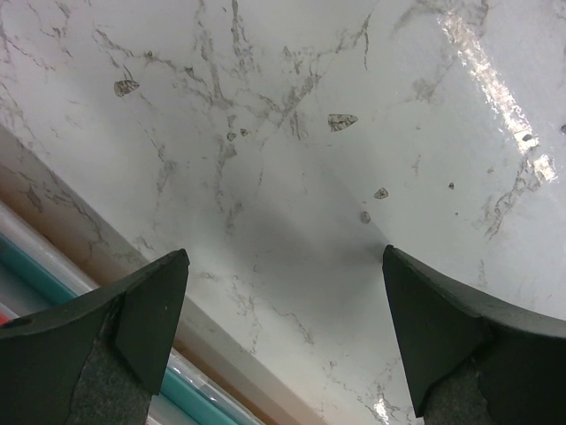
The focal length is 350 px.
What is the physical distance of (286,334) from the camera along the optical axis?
0.174 meters

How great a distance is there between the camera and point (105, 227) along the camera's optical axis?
0.529ft

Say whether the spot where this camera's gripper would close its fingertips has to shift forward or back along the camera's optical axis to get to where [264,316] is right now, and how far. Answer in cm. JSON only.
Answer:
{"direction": "forward", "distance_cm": 2.2}

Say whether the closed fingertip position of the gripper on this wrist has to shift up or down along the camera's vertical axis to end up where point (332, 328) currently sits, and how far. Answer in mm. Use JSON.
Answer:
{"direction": "down", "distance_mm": 37}

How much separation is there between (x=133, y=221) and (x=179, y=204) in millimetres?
25

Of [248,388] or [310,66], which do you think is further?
[248,388]

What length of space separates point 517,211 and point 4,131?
0.714 feet

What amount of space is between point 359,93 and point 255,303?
4.17 inches

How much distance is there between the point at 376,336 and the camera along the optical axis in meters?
0.170

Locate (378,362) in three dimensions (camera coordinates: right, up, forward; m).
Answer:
(0.046, -0.076, 0.176)

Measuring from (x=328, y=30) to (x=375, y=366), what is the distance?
0.512ft

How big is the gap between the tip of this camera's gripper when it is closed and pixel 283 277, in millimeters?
17

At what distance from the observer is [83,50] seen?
0.432 feet

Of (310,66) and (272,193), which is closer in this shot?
(310,66)

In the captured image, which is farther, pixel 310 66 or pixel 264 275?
pixel 264 275

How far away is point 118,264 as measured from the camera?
0.168 m

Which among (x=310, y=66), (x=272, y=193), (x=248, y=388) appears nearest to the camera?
(x=310, y=66)

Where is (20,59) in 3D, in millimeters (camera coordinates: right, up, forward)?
(-106, 61, 136)

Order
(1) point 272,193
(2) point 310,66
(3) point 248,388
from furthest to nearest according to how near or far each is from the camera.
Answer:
(3) point 248,388
(1) point 272,193
(2) point 310,66

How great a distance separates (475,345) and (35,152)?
178 millimetres

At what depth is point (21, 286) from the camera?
135mm

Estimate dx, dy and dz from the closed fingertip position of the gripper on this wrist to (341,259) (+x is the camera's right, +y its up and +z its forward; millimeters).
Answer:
(26, -2, 6)

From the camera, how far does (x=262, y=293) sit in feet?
0.546

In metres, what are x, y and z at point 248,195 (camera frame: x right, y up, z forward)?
(-0.017, 0.008, 0.148)

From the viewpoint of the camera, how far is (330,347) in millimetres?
175

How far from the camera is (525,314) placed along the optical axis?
0.079 metres

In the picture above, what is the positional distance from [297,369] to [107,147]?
14.2 cm
